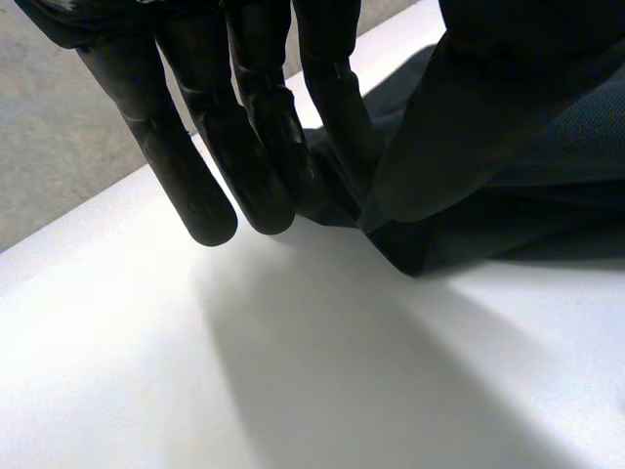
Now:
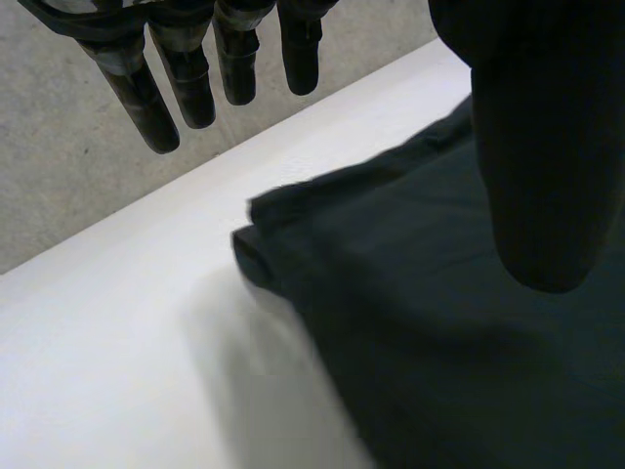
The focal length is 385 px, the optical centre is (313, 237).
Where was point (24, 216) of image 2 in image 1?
[55, 161]
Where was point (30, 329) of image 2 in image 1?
[67, 301]
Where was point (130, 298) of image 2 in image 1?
[197, 261]
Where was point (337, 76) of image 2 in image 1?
out of view
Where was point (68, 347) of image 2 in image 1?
[118, 330]
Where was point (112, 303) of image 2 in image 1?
[172, 267]
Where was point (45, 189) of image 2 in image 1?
[76, 127]
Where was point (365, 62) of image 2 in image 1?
out of view
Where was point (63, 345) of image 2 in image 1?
[111, 327]
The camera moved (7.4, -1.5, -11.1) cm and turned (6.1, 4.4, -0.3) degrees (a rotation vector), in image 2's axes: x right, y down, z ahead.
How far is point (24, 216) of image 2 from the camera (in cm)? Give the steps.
Match in image 1: (55, 161)
Lens distortion: small
Without the rotation = (55, 161) rotated by (-6.1, -4.4, 0.3) degrees = (15, 198)
Parallax in y = 198 - 216 = -18 px
Pixels from centre = 198 - 237 = -39 px
Depth = (focal length * move down - pixels from centre * move ahead) / parallax = (385 * (-1.5) - (-39) * (-11.1)) / (-18) = (-577.5 - 432.9) / (-18) = -1010.4 / (-18) = 56.1 cm
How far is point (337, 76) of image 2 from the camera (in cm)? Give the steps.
Match in image 1: out of view, so can't triangulate
Depth ~ 72.7 cm
